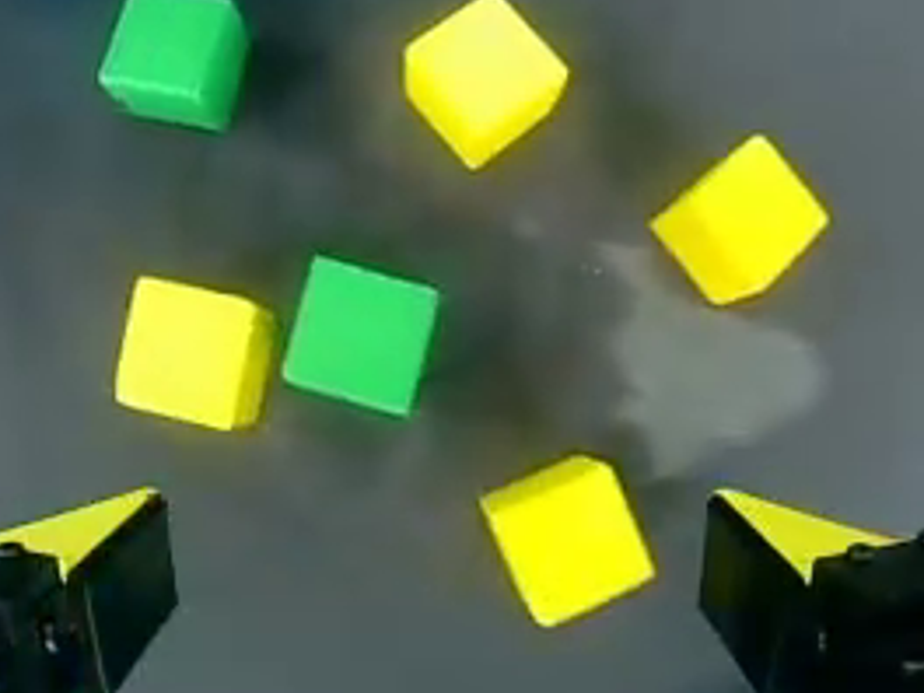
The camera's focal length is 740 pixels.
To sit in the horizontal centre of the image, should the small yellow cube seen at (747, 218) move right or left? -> left
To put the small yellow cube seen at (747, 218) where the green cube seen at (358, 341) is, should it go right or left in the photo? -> left
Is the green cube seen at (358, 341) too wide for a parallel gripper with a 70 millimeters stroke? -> nope
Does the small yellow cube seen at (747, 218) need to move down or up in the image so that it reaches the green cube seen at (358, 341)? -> down
